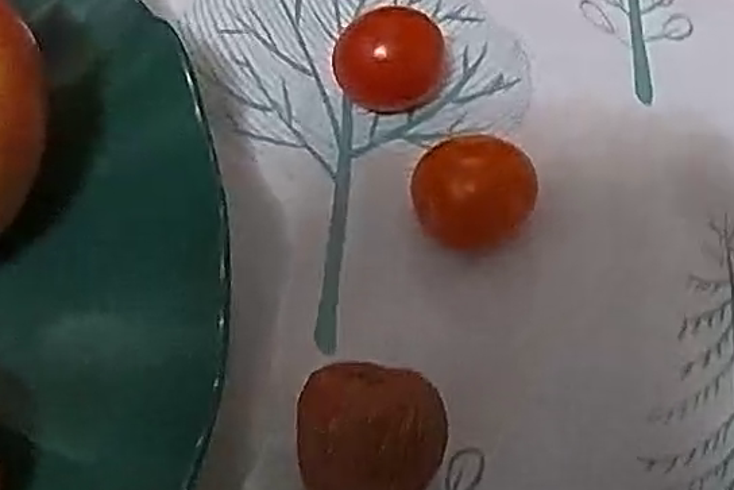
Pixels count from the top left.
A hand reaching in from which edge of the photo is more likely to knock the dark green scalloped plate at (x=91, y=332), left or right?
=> Left.
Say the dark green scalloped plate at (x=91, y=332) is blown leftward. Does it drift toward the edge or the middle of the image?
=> The edge.
